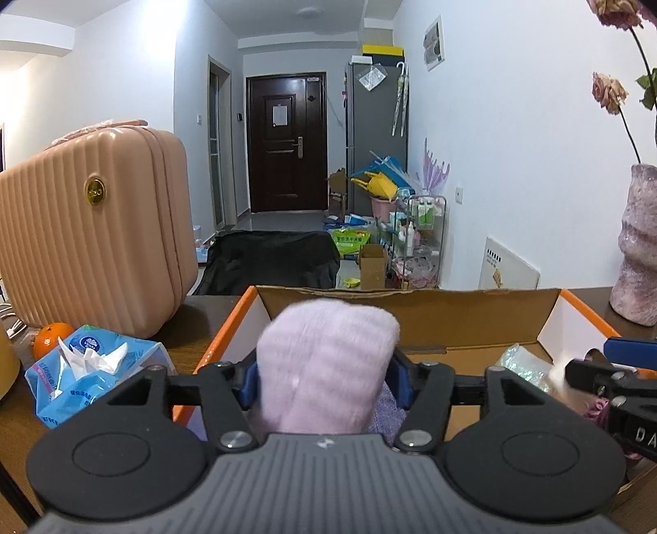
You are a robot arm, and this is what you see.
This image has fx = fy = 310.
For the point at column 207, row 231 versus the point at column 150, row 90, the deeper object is the point at column 207, row 231.
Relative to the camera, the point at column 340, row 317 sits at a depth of 0.12 meters.
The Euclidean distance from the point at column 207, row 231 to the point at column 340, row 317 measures 3.28 meters.
